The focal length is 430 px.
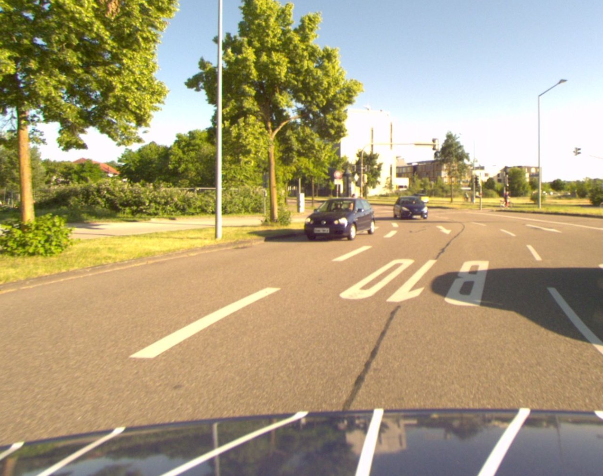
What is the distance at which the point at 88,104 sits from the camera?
1149 cm

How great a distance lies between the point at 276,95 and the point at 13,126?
10950mm

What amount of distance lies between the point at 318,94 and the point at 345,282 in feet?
42.3

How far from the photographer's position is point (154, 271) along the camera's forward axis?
1044cm

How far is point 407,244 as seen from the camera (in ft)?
45.8

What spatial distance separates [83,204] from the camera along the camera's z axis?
28.5 meters

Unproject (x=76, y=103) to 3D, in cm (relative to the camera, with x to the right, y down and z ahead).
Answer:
(-587, -369, 1261)

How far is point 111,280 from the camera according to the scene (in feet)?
31.4

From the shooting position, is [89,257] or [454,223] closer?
[89,257]

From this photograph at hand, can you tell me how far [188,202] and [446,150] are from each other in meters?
43.8

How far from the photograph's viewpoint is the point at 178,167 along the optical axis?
66367 mm

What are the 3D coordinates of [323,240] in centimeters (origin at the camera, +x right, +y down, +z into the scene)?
(94, 7, 1584)

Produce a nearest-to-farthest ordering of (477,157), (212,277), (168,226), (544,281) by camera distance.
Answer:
(544,281) < (212,277) < (168,226) < (477,157)

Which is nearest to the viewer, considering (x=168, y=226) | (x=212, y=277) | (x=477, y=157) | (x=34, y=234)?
(x=212, y=277)

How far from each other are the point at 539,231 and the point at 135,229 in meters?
17.2

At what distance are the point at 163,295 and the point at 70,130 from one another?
7.70 meters

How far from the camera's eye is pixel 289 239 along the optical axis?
53.7ft

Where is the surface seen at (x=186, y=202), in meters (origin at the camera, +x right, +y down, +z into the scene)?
(-7.10, -2.46, 29.76)

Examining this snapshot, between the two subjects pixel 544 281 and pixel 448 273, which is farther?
pixel 448 273

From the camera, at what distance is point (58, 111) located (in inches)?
383

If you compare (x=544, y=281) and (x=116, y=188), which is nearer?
(x=544, y=281)

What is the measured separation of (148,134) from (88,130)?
2.20 metres

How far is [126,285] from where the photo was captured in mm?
8956
